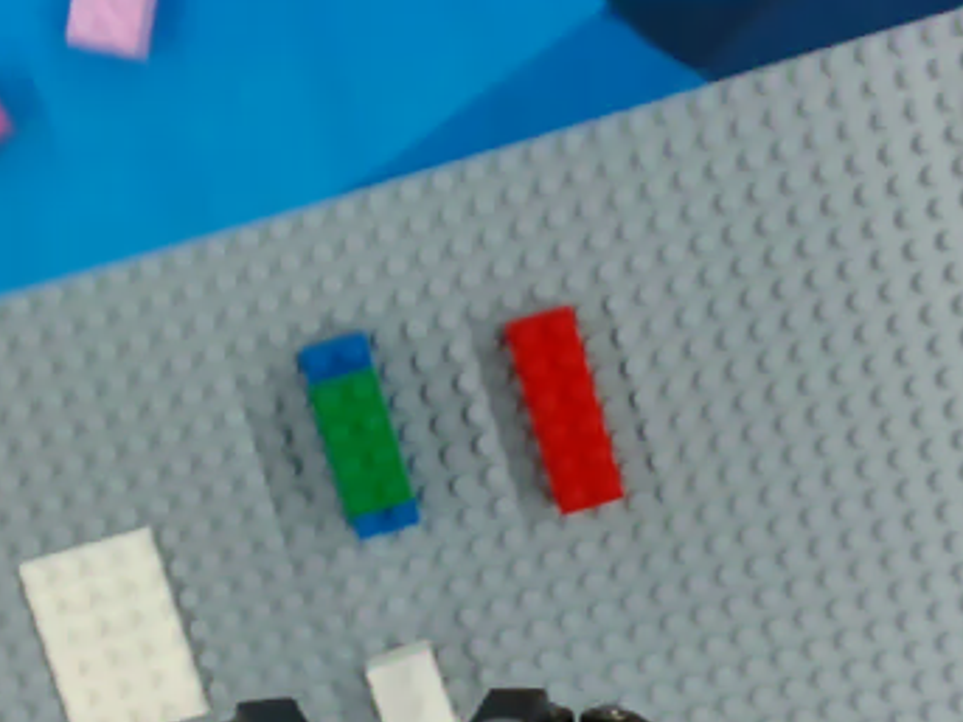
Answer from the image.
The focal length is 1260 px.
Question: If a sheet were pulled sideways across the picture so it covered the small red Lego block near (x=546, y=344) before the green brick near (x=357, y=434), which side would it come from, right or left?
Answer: right

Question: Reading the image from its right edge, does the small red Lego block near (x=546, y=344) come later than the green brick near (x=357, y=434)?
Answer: no

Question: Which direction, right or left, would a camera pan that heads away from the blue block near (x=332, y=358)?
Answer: right

